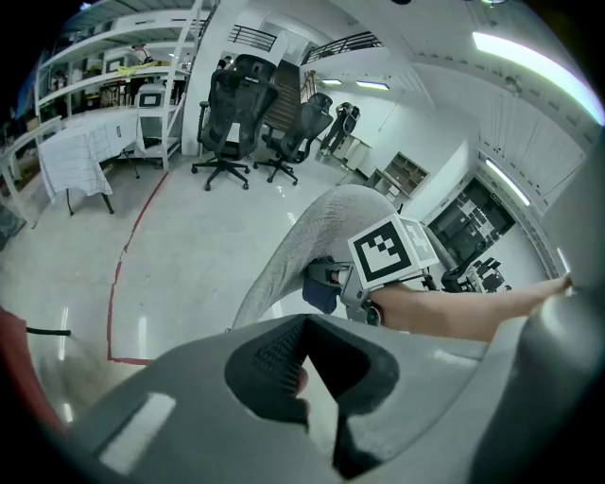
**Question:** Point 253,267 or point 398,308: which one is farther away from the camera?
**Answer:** point 253,267

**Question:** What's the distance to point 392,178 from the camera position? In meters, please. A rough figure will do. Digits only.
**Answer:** 2.6

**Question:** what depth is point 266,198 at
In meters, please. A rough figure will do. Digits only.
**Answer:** 1.4

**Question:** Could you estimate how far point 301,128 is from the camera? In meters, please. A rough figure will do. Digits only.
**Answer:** 1.3

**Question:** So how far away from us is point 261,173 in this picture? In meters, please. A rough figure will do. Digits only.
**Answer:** 1.7

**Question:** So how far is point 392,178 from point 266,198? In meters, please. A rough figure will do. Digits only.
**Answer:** 2.7

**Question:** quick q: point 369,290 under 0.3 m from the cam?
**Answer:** yes

